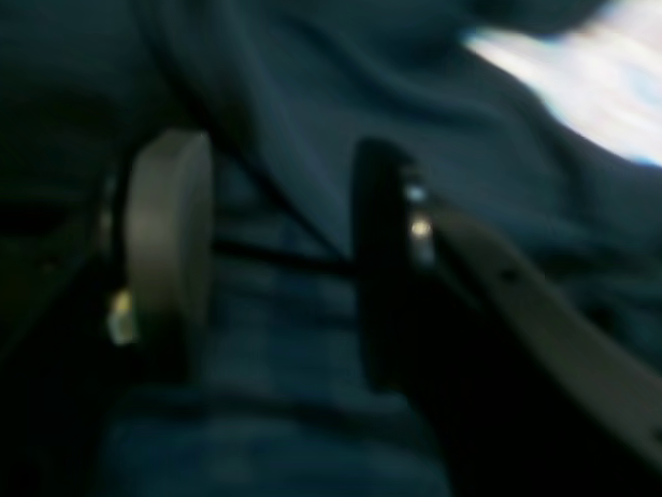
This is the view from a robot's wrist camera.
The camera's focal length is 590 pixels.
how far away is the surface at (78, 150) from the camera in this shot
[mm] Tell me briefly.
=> Maybe 151 mm.
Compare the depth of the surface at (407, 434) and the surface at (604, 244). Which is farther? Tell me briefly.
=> It would be the surface at (604, 244).
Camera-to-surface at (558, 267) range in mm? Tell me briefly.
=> About 196 mm.
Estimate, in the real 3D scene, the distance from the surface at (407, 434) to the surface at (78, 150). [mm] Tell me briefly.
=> It comes to 122 mm.
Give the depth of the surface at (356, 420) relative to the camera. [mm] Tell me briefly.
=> The depth is 171 mm.
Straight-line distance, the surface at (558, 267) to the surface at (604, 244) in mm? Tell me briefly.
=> It comes to 19 mm.
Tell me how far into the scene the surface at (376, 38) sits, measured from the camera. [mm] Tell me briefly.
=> The depth is 176 mm.
